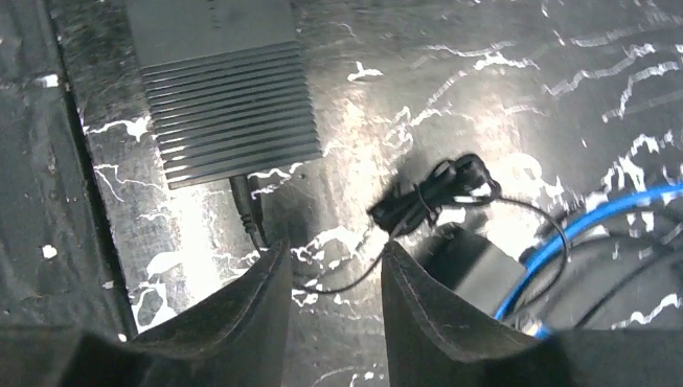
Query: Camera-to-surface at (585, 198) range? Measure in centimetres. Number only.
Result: 24.4
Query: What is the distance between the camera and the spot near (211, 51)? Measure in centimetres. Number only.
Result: 18.4
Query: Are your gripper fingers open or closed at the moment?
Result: Open
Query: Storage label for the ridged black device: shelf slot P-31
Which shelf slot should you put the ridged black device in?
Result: P-31
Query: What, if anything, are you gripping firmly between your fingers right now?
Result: I'm not gripping anything firmly; a thin black cable runs between my fingertips.
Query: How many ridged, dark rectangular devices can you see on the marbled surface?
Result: One
